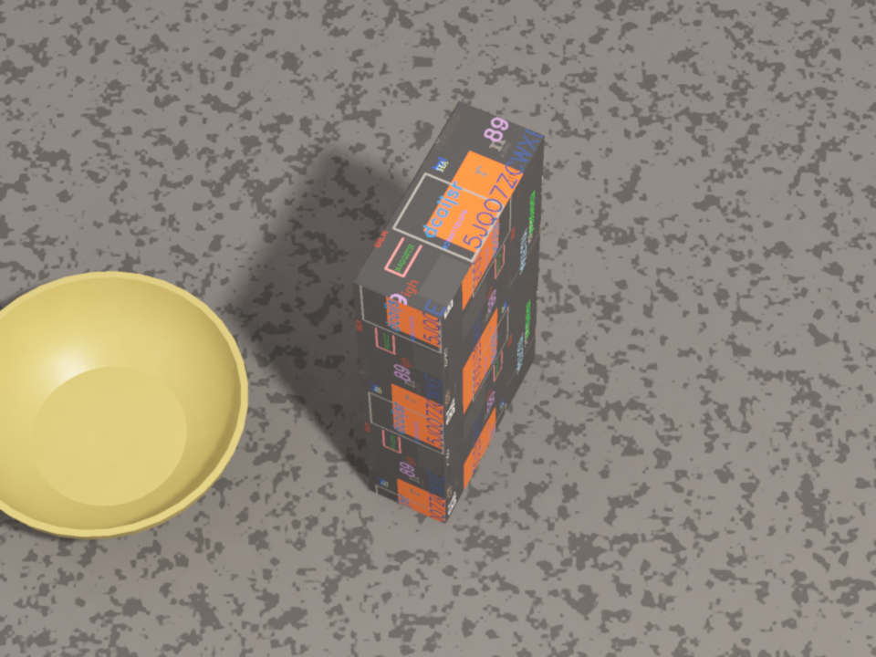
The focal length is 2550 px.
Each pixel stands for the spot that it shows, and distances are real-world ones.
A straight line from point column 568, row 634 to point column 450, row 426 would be 11.0 centimeters long.
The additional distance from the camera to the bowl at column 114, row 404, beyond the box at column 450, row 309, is 17.5 centimeters.
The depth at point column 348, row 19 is 120.7 centimeters.
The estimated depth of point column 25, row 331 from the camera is 110.1 centimeters.
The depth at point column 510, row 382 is 108.8 centimeters.
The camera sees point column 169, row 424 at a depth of 110.0 centimeters.
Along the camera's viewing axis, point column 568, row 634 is 105.5 centimeters out.
